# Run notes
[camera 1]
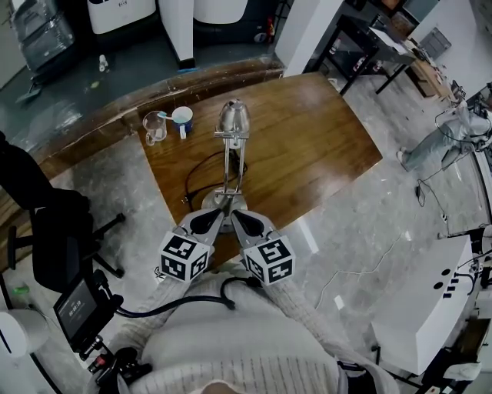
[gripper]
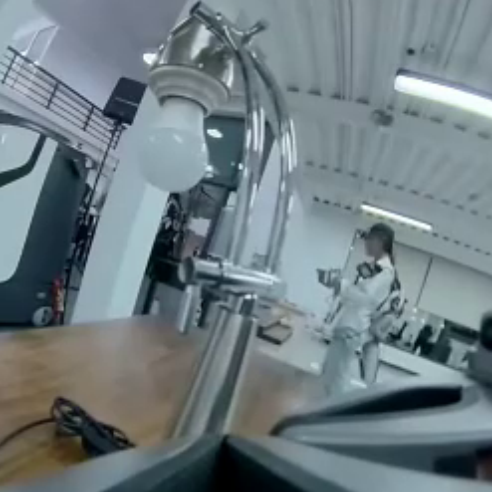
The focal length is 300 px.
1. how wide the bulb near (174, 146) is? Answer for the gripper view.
Around 0.041 m.
